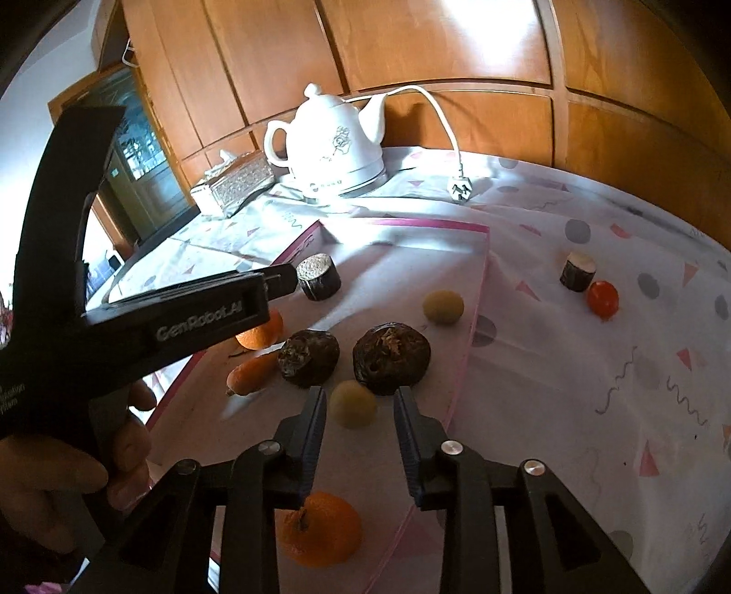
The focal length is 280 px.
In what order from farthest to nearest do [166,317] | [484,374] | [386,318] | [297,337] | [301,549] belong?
[386,318], [297,337], [484,374], [301,549], [166,317]

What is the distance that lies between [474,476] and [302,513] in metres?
0.078

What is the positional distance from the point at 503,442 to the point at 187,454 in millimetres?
219

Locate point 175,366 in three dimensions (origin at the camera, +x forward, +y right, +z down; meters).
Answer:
(0.241, -0.190, 0.049)

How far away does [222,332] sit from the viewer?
85 mm

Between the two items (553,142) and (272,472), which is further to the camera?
(553,142)

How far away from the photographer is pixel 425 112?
14.75 inches

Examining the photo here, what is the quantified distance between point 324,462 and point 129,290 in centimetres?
56.6

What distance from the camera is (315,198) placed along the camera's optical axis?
42.6 cm

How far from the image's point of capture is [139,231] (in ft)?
9.329

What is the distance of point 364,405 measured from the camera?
154 millimetres

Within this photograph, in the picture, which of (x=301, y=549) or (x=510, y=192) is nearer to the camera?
(x=301, y=549)

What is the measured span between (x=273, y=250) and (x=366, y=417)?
0.870 feet

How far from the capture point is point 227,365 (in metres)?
0.220

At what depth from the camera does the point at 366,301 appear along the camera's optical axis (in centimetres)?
23.2

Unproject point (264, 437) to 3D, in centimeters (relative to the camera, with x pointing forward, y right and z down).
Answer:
(16.8, -6.3, 7.9)

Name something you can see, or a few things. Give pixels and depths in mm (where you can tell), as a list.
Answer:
- small cylinder [578,270]: 180 mm
- patterned tablecloth [617,389]
- pink-edged tray [478,292]: 209 mm
- carrot [251,373]: 189 mm
- red fruit [602,297]
- small tan ball [353,405]: 153 mm

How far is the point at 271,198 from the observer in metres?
0.494
